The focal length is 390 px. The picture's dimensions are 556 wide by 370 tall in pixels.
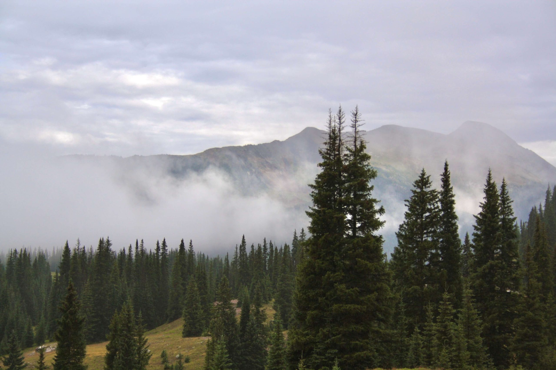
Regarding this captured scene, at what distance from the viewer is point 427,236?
123 feet

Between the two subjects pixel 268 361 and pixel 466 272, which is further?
pixel 466 272

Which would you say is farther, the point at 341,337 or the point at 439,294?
the point at 439,294

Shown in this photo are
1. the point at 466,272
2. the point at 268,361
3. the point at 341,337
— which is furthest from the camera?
the point at 466,272

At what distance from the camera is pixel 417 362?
33.7 m

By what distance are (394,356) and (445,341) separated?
9.32m

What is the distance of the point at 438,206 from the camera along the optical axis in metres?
37.6

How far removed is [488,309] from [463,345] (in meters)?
13.6

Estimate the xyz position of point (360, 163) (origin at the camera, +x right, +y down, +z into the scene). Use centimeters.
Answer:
(536, -139, 2555)

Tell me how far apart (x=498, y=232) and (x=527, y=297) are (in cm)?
811

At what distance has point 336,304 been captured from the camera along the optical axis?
2295cm

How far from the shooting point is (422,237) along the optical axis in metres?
37.3

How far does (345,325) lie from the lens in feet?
76.8

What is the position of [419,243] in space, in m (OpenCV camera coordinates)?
(13.35, 5.50, 36.84)

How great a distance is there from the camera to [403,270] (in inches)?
1613

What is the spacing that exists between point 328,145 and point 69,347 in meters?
36.5

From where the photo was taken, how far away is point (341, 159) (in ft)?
83.6

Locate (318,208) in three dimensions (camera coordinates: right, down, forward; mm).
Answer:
(2676, 1556, 25734)

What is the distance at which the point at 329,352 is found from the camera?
23.1m

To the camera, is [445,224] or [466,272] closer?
[445,224]

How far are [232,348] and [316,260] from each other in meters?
50.6

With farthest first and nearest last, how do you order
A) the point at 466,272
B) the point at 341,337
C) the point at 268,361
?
the point at 466,272 > the point at 268,361 > the point at 341,337

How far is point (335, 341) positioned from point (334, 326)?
2.87ft
